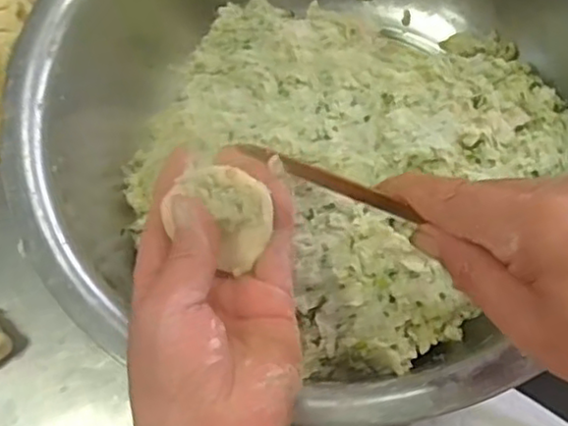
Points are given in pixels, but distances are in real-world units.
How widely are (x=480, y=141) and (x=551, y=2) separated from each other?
0.13 meters

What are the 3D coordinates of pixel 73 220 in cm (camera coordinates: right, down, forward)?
(-12.2, 0.5, 40.9)

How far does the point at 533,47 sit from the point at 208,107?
235 mm

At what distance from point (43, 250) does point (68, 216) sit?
0.03 meters

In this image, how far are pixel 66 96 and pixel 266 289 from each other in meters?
0.20

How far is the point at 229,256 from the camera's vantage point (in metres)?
0.34

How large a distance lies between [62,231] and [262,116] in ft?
0.47

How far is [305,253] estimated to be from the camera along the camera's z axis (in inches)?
15.47

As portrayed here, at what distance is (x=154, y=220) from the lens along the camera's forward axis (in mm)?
342

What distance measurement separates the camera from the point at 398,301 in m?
0.39

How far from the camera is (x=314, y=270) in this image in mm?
388

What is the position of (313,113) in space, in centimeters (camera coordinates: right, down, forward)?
(2.1, -6.4, 43.7)

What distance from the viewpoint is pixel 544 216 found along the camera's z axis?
0.24 m

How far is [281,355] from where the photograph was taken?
30.0cm

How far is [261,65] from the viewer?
18.17 inches

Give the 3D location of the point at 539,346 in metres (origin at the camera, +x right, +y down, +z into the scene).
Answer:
(0.100, 0.052, 0.253)

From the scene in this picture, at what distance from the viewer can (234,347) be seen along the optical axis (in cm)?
29.9
